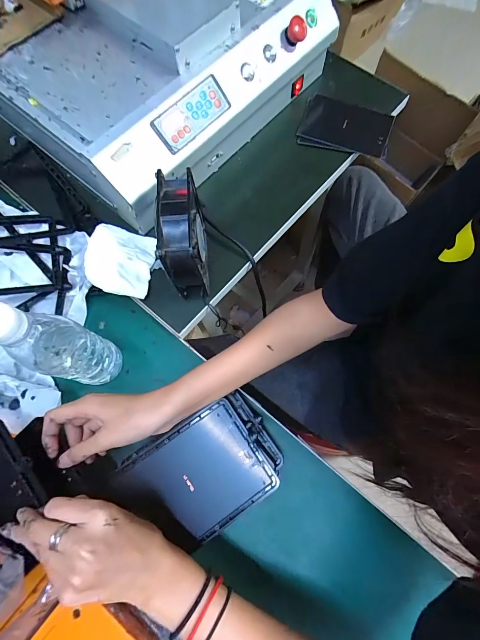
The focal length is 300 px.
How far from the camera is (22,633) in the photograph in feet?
0.899

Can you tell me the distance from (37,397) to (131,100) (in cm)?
38.6

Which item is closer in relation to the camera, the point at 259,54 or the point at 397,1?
the point at 259,54

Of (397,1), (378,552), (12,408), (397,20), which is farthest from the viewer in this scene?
(397,20)

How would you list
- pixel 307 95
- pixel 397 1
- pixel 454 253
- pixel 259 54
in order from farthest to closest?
pixel 397 1 → pixel 307 95 → pixel 259 54 → pixel 454 253

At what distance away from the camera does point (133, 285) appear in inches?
17.28

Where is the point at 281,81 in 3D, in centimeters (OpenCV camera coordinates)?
(6.4, -35.3, 46.4)

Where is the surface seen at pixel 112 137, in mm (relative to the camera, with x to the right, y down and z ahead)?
(-154, -220, 391)

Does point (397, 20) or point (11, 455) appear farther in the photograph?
point (397, 20)

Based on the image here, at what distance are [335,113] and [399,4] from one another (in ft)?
4.924

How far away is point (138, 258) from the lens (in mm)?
448

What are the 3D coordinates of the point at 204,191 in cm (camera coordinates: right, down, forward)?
(-5.3, -20.1, 49.3)

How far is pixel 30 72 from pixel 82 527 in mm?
545

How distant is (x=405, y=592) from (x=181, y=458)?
0.978 ft

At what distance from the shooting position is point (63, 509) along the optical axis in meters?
0.245

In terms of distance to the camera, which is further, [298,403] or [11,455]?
[298,403]

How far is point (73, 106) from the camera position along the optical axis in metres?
0.408

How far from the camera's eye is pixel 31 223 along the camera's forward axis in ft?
1.515

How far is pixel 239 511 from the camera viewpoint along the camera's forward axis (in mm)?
317

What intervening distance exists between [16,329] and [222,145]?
38.7cm

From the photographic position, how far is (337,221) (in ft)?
2.253

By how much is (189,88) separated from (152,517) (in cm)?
52.5

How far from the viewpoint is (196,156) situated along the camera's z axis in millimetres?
443
